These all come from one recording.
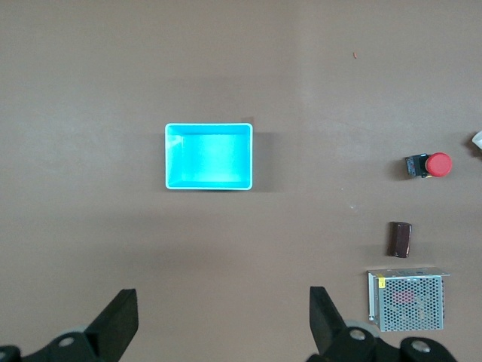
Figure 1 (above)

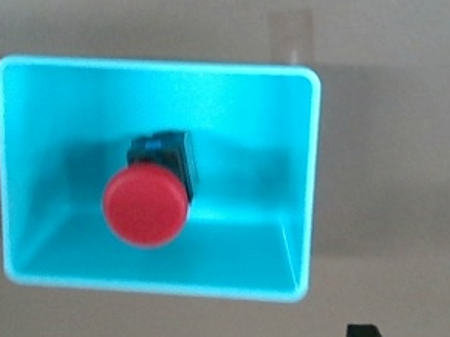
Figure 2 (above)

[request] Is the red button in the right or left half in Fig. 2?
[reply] left
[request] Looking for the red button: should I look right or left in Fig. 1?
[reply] right
